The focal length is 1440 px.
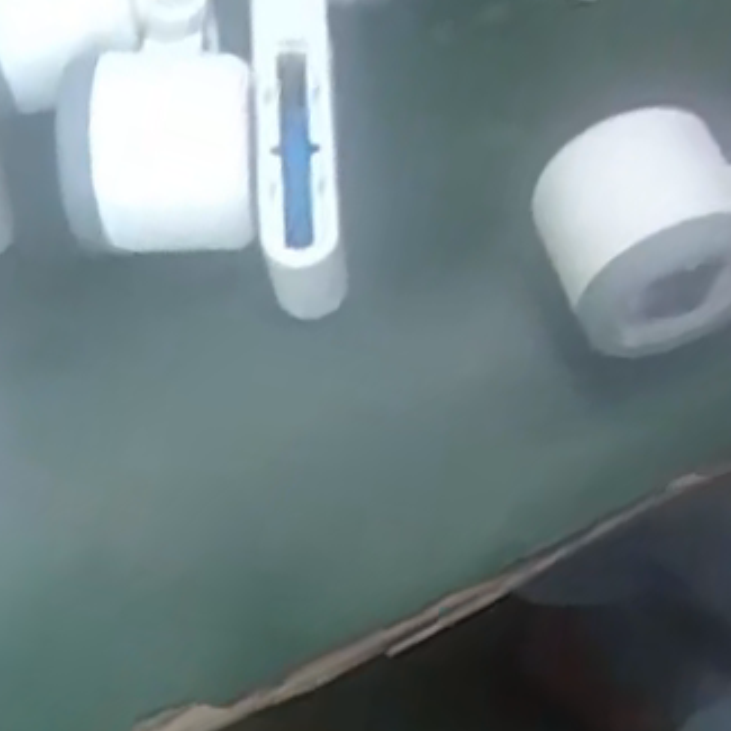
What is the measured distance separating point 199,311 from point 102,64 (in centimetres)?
7.7

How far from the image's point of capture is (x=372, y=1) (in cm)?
48.6

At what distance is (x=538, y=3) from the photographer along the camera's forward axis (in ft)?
1.649

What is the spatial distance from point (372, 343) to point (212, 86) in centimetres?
9.1

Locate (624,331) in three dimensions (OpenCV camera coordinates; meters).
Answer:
(0.078, -0.010, 0.429)

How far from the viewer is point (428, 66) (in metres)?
0.490

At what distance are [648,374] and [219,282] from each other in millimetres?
135

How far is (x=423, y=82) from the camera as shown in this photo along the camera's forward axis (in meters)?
0.489

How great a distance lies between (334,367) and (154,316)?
57 millimetres

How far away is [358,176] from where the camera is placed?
0.472 metres

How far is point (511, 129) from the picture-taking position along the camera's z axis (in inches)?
19.35

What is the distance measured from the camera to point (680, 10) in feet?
1.647

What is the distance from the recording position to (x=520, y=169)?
486 mm

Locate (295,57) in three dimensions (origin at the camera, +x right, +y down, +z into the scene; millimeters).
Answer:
(-20, -92, 441)

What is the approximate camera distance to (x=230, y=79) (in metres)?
0.442

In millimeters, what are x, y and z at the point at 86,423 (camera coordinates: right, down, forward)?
(-84, 18, 442)
